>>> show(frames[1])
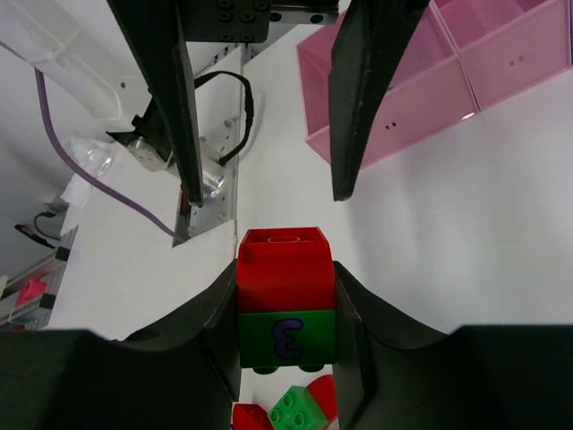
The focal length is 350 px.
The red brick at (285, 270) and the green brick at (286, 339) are 0.022 m apart.
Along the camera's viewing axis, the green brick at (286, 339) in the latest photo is 0.113 m out.
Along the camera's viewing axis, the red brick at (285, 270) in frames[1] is 0.115 m out.
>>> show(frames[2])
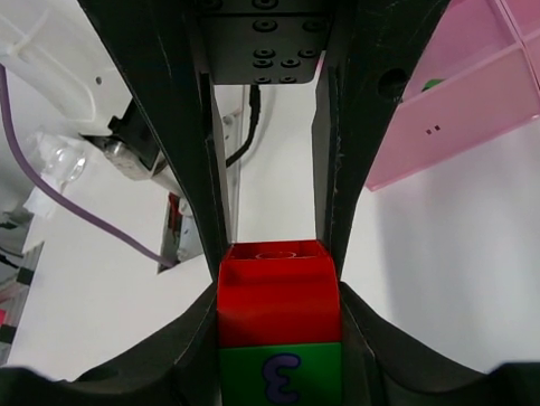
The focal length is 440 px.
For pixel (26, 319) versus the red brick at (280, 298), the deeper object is pixel (26, 319).
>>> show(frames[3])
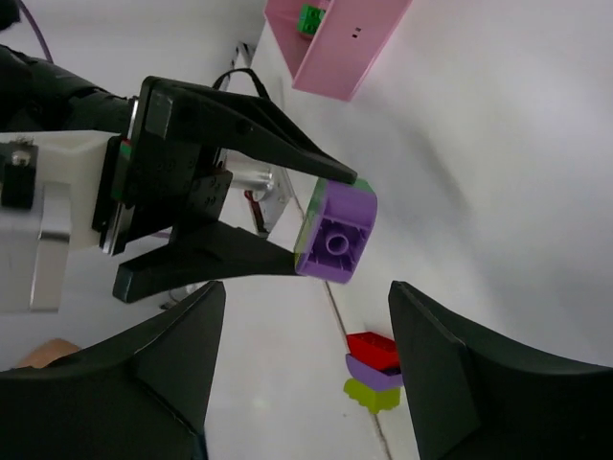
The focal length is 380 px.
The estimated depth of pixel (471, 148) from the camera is 0.295 m.
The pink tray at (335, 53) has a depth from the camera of 0.381 m.
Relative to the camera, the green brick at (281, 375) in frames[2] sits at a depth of 0.111 m.
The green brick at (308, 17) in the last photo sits 0.463 m from the camera.
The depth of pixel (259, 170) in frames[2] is 0.516 m.
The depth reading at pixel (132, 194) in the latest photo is 0.178 m.
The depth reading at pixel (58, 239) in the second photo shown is 0.815 m.
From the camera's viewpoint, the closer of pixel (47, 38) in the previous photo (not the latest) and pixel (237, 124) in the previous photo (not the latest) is pixel (47, 38) in the previous photo (not the latest).
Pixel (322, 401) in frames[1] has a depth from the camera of 0.266 m.
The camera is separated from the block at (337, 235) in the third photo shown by 0.213 m.
